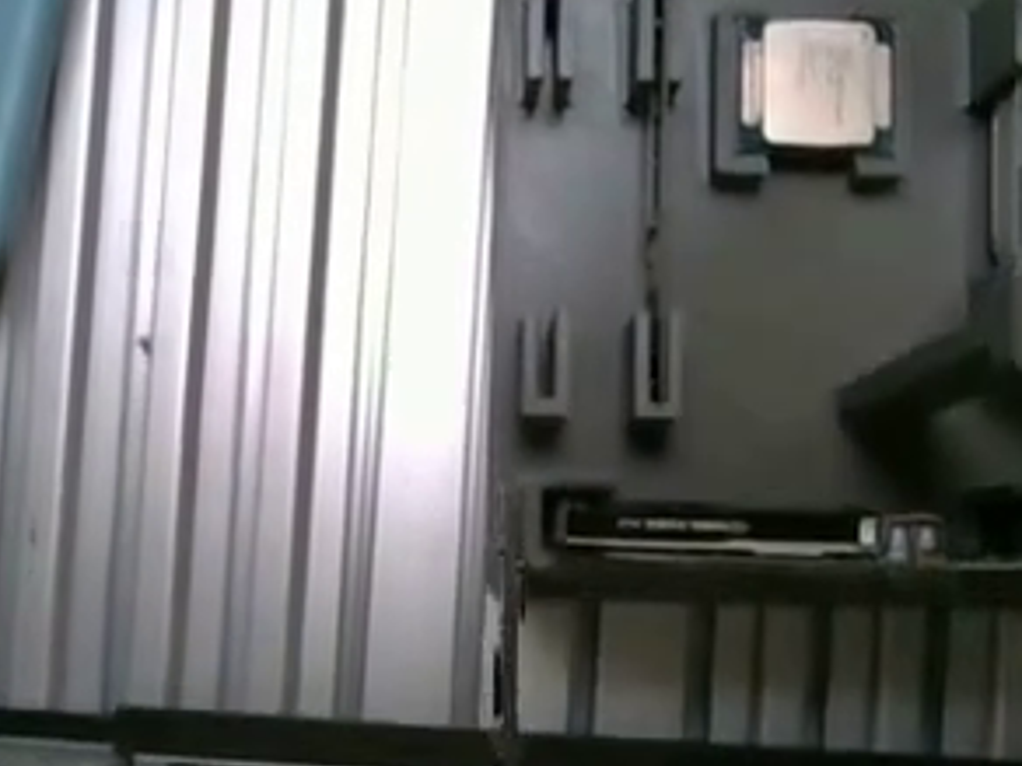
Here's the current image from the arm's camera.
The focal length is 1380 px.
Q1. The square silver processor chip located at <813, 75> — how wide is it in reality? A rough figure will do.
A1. ~5 centimeters.

